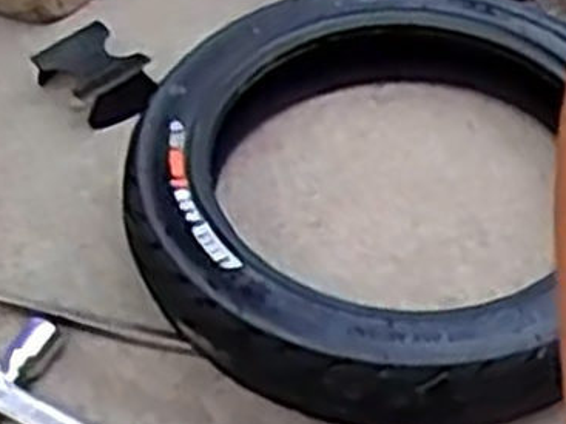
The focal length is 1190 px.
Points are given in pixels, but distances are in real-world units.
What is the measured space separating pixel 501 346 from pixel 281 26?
0.931 feet

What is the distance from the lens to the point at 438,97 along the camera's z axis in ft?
2.784

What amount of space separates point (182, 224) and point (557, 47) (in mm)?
305

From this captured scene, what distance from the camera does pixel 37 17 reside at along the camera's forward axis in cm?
89.2

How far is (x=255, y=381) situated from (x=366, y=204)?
6.88 inches

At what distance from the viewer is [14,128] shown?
83.0 cm

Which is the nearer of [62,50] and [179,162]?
[179,162]

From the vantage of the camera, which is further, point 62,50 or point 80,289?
point 62,50

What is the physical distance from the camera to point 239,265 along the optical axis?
0.668 metres

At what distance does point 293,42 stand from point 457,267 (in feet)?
0.618

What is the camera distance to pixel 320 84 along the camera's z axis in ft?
2.733

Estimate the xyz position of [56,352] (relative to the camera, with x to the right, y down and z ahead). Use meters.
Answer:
(-0.130, 0.081, 0.707)

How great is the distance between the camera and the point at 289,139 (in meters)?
0.827

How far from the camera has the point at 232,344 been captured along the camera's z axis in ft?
2.149

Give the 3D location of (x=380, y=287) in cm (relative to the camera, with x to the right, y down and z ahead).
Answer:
(6.1, 4.8, 74.8)

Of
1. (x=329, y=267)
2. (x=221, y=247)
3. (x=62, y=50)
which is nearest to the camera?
(x=221, y=247)

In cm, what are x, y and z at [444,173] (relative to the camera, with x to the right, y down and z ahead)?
(11.1, -2.6, 80.9)

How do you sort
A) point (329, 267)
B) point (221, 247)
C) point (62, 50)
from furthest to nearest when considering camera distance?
point (62, 50), point (329, 267), point (221, 247)

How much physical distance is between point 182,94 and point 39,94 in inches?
5.10

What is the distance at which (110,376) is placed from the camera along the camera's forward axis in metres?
0.707

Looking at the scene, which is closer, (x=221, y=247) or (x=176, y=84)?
(x=221, y=247)

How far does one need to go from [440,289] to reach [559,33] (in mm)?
204

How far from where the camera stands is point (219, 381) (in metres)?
0.710
